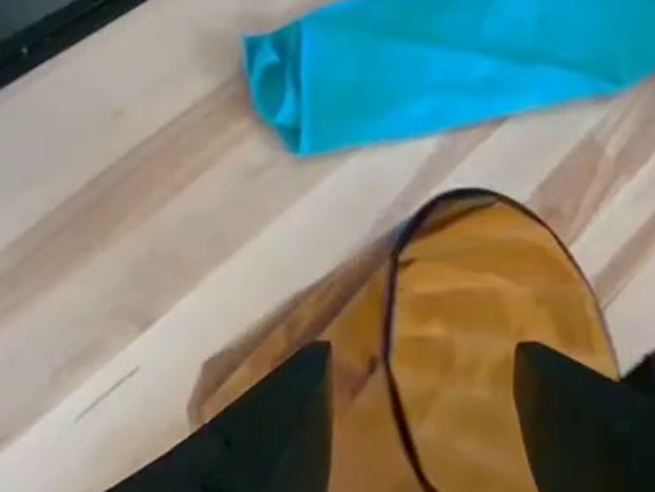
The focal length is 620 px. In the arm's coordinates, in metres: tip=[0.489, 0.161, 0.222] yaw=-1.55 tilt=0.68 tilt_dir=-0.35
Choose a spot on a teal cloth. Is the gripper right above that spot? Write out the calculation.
Teal cloth: pixel (511, 33)
Where the gripper would land: (277, 414)
Gap right in the image ≈ 0.136 m
Gap up in the image ≈ 0.239 m
Image right, in the arm's axes = (cos(yaw), sin(yaw)) = (cos(-1.55), sin(-1.55)) = (0.021, -1.000)
Image up, in the arm's axes = (-sin(yaw), cos(yaw)) = (1.000, 0.021)
Move = gap right × image right + gap up × image up = 0.136 × (0.021, -1.000) + 0.239 × (1.000, 0.021) = (0.242, -0.131) m
Goal = tip + move = (0.489, 0.161) + (0.242, -0.131) = (0.731, 0.030) m
Distance to move = √(0.242² + (-0.131)²) = 0.275 m
Lined up (within 0.02 m)? 0.275 ≥ 0.02, so no
